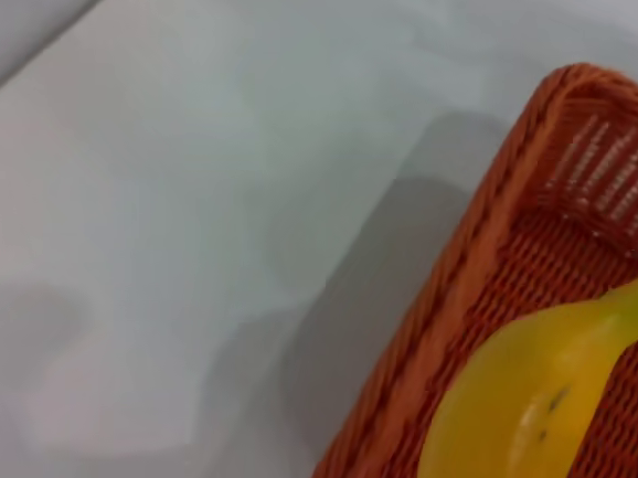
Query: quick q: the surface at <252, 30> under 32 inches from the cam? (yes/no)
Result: Yes.
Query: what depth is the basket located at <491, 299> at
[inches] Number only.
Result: 15.0
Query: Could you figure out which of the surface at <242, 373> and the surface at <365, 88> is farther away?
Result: surface at <365, 88>
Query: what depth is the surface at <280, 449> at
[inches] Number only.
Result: 13.6
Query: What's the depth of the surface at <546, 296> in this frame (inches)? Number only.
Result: 15.3
